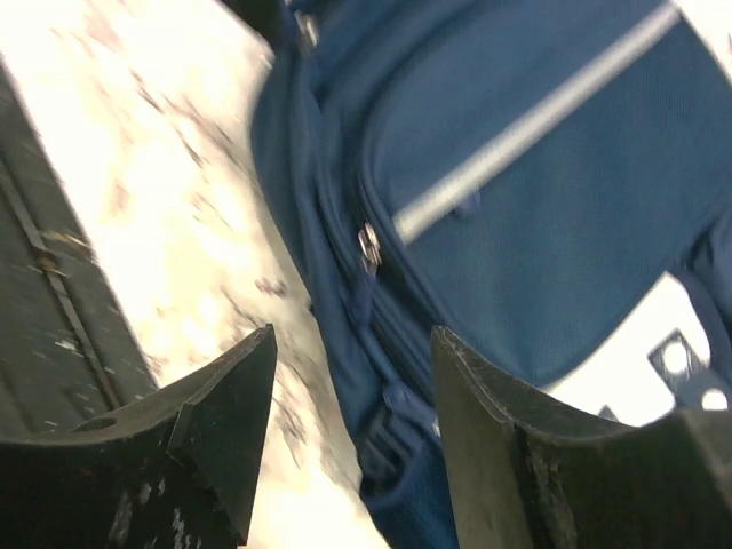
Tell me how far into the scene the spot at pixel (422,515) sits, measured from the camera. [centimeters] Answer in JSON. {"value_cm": 21.4}
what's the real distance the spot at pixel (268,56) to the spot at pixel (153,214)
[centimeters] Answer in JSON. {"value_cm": 13.1}
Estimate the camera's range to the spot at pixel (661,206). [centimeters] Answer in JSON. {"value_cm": 24.1}
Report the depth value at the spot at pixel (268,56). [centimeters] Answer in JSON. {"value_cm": 30.3}
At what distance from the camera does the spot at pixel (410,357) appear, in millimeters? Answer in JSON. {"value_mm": 206}
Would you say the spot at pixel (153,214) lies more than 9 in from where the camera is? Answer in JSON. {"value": true}
